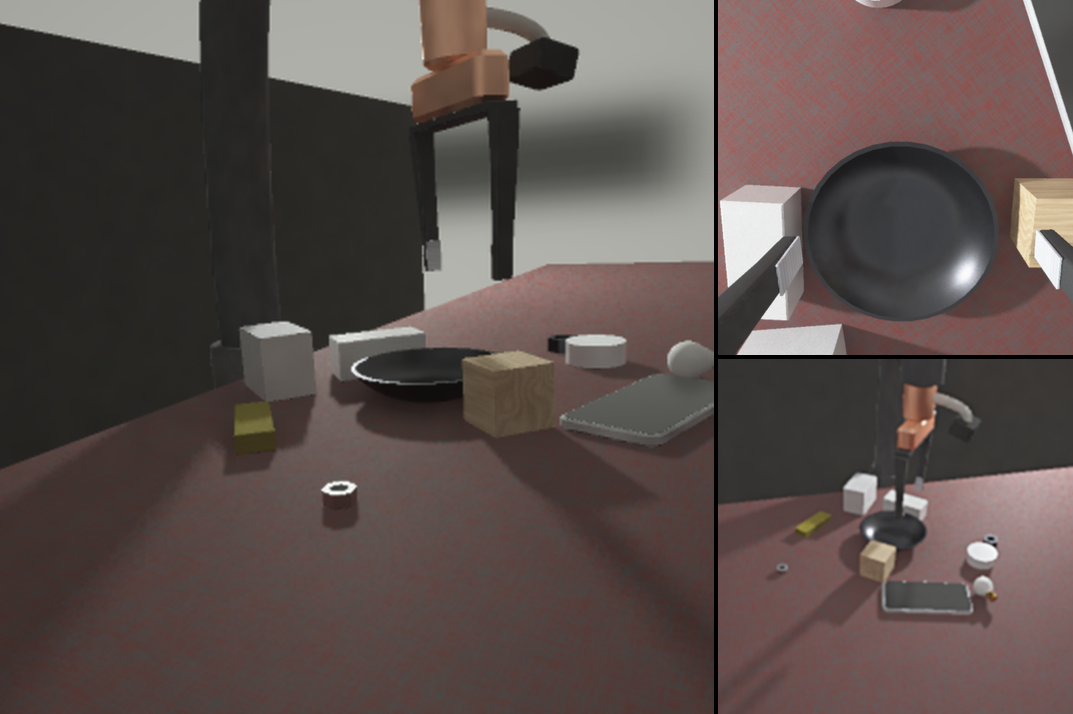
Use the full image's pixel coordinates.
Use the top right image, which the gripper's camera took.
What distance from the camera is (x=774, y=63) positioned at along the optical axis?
230 mm

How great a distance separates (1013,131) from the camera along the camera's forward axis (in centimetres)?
23.3

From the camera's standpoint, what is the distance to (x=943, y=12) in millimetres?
217

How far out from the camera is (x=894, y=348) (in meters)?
0.284

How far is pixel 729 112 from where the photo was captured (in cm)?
24.0

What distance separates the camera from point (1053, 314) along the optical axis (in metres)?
0.269

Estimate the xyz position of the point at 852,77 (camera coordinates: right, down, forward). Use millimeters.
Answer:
(-28, -65, 230)

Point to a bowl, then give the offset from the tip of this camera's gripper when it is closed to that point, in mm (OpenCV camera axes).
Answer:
(901, 232), offset (-6, 9, 97)

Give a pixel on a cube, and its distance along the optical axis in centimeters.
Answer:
(1060, 214), 20.1 centimeters

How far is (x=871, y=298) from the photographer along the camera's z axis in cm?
25.3

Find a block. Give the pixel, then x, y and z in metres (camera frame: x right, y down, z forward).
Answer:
(758, 232), at (-0.084, 0.034, 0.222)

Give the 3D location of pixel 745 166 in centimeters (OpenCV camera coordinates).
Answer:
(-10.4, -0.8, 24.9)

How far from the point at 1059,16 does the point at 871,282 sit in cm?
21.6

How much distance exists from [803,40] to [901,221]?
13.7cm

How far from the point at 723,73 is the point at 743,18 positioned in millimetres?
37

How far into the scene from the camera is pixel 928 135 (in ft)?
0.778

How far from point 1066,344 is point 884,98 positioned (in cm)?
24.2
